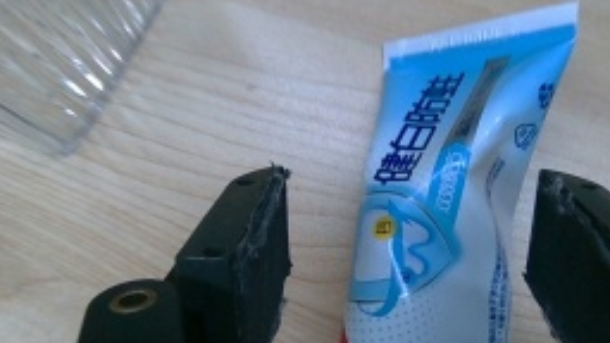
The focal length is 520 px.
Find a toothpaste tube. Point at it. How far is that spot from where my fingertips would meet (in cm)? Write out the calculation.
Where the fingertips would meet: at (409, 220), depth ~ 11.2 cm
Toothpaste tube: at (472, 75), depth ~ 13.5 cm
Ahead = object depth - fingertip depth = 13.5 - 11.2 = 2.3 cm
Right of the fingertips ~ 1.8 cm
Down from the fingertips ~ -3.7 cm
Distance = sqrt(ahead**2 + right**2 + down**2) = sqrt(2.3**2 + 1.8**2 + (-3.7)**2) = 4.7 cm
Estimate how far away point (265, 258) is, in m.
0.087
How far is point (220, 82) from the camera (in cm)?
15.9
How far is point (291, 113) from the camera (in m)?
0.158
